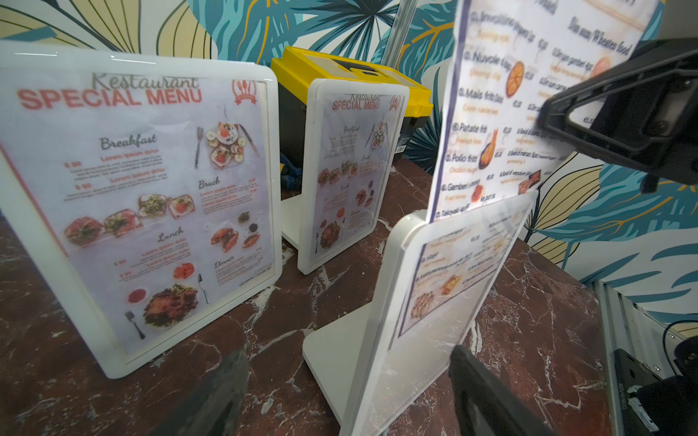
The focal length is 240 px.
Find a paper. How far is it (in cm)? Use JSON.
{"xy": [136, 156], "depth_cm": 15.6}
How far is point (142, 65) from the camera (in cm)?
14.2
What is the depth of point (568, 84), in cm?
13.7
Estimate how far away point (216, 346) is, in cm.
24.2
